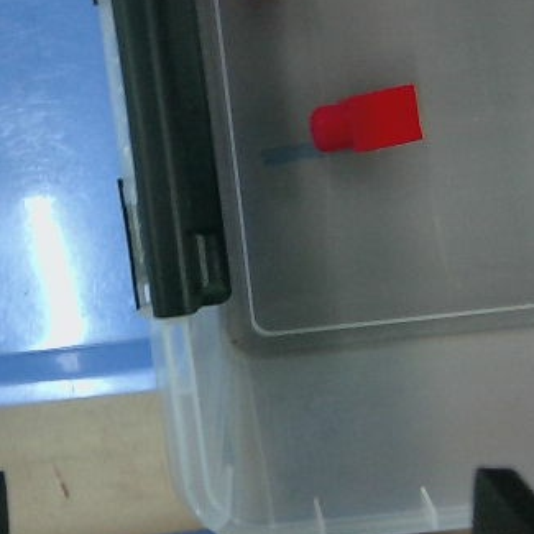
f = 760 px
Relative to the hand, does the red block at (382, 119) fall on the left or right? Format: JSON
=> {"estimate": "right"}
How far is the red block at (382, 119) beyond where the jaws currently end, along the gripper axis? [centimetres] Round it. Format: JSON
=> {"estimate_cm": 26}
